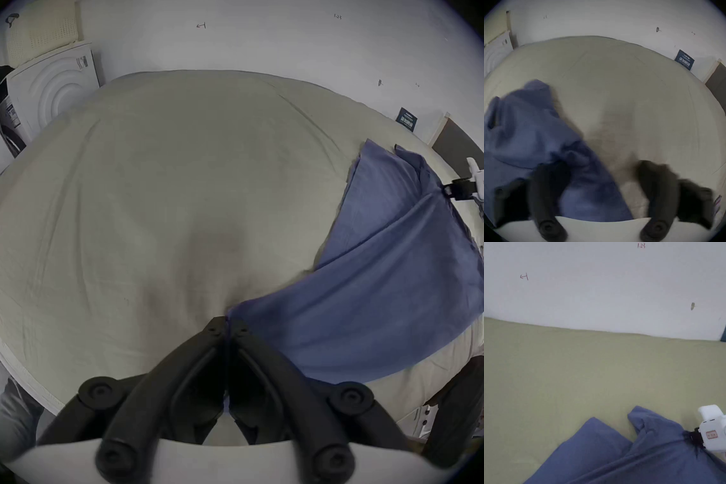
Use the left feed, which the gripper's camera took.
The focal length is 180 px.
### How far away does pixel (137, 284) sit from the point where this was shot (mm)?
125 mm

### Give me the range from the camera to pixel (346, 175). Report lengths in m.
0.215 m

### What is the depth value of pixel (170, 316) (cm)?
11.9 cm

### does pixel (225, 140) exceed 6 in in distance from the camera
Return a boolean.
true

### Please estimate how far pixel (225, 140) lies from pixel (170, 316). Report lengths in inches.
8.6 in

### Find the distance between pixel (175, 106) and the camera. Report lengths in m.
0.278 m

